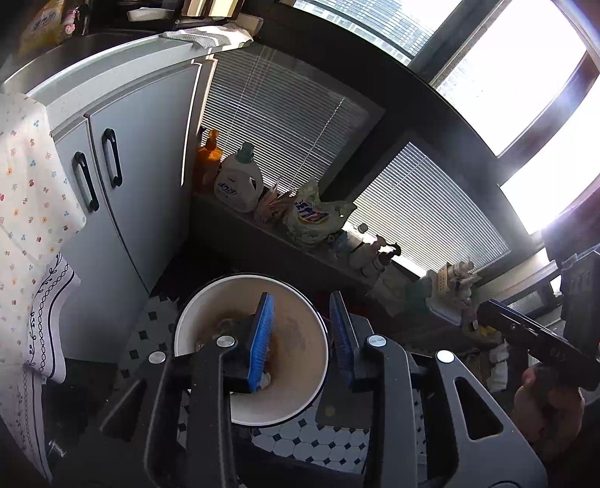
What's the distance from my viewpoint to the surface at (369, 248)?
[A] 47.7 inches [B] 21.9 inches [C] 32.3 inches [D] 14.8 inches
[C]
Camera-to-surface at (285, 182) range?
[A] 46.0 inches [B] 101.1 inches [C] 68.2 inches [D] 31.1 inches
[D]
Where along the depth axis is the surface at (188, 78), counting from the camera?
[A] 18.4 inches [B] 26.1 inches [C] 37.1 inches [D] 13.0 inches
[D]
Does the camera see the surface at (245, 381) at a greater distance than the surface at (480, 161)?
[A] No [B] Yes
[A]
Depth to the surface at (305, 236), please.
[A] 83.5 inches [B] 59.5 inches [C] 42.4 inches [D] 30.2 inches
[D]
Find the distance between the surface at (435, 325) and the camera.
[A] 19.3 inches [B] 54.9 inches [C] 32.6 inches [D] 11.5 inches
[C]
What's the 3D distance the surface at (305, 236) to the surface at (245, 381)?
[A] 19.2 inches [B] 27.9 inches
[B]
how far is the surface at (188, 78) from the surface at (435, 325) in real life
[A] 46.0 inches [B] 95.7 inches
[A]
